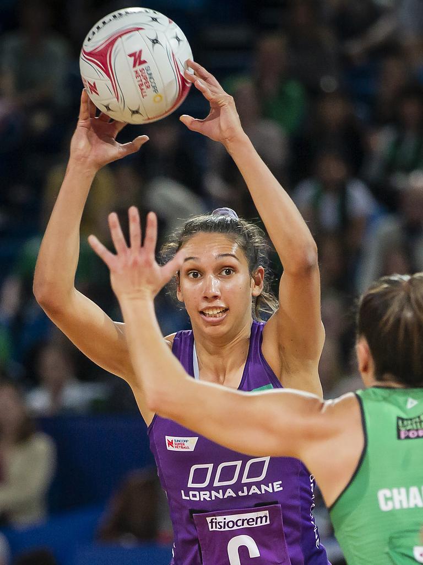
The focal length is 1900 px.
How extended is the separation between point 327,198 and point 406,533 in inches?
420

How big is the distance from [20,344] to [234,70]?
18.9 ft

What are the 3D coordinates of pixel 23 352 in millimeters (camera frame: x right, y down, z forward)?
(-1567, 587, 15836)

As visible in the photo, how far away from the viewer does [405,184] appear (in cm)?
1542

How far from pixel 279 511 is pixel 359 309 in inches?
55.6

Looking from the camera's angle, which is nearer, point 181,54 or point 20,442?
point 181,54

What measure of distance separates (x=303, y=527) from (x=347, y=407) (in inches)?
65.8

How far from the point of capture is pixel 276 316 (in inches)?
252

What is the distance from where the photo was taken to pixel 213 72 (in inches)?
814

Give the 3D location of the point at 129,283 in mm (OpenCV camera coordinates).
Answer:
(-209, 2, 4816)

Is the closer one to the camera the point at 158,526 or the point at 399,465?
the point at 399,465

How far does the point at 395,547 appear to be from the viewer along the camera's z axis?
4.48 meters

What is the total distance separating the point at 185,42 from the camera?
7.06 metres

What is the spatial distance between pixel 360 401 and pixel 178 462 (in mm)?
1705

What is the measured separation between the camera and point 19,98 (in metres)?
18.1

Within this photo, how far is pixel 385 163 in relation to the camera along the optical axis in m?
16.1

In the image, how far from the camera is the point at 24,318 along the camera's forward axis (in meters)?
15.9

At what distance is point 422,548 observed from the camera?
443cm

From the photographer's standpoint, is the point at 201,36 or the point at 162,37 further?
the point at 201,36

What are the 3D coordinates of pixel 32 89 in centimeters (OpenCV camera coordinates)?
(-175, -188, 1855)

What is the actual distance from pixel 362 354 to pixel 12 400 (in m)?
8.43

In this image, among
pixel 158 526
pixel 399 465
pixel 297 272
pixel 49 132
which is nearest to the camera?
pixel 399 465

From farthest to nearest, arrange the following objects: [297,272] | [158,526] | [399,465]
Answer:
[158,526]
[297,272]
[399,465]
